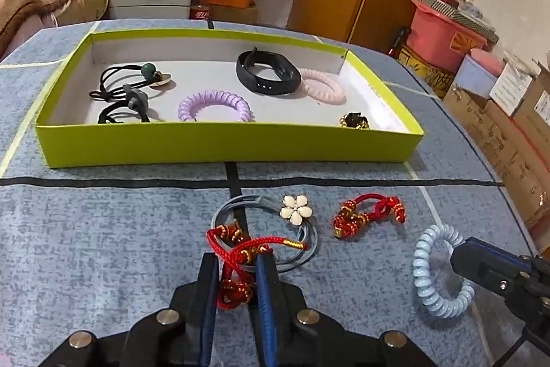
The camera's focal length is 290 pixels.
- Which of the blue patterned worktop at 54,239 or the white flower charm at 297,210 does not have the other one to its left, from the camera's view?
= the blue patterned worktop
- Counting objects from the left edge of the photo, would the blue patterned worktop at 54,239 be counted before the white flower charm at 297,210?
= yes
